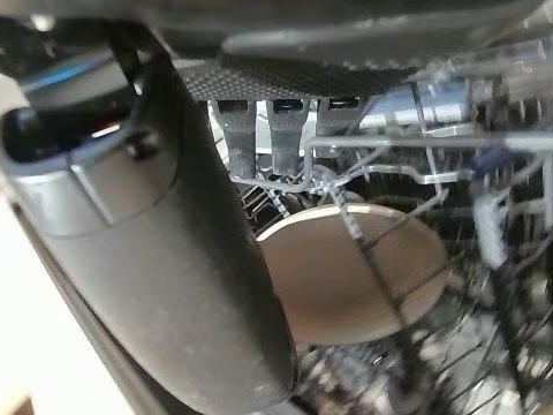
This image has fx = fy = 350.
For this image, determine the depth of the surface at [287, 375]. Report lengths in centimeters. 9.1 cm
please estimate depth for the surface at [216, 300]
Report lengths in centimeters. 6.7 cm
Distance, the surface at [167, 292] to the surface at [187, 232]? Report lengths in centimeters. 1.3 cm
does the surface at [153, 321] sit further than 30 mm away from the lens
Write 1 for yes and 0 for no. 1
